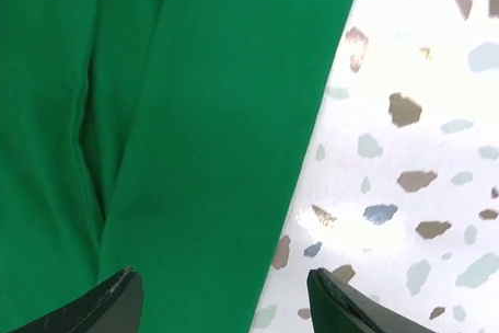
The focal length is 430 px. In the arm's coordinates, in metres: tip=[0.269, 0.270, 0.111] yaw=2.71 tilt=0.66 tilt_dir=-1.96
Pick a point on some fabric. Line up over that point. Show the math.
Fabric: pixel (105, 116)
Spot straight below the gripper: (231, 223)
Offset right in the picture ≈ -0.064 m
Offset up in the picture ≈ 0.057 m
Picture right, in the arm's axes = (cos(yaw), sin(yaw)) = (cos(2.71), sin(2.71)) = (-0.908, 0.418)
Picture up, in the arm's axes = (-sin(yaw), cos(yaw)) = (-0.418, -0.908)
Move = offset right · picture right + offset up · picture up = -0.064 · (-0.908, 0.418) + 0.057 · (-0.418, -0.908) = (0.034, -0.079) m
Goal = tip + move = (0.269, 0.270) + (0.034, -0.079) = (0.303, 0.191) m
Length of the move = √(0.034² + (-0.079)²) = 0.086 m
Lined up before moving (within 0.02 m)? 0.086 ≥ 0.02, so no
